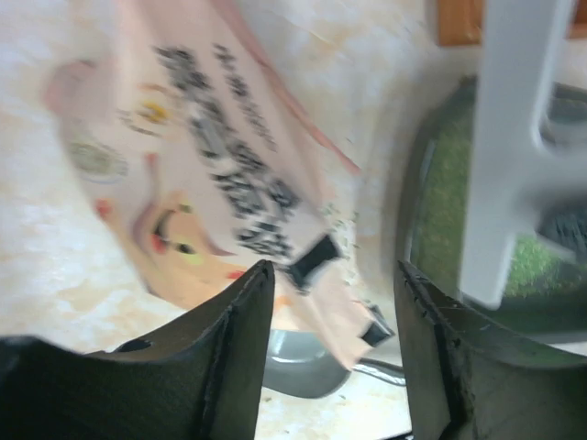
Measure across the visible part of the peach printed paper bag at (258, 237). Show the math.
Physical size ≈ 24.3 cm
Opposite edges: (115, 46), (353, 363)
Size in pixels = sqrt((353 - 115)^2 + (363 - 46)^2) = 396 px
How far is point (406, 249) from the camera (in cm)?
36.8
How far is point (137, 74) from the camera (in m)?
0.208
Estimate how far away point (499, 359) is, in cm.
6.1
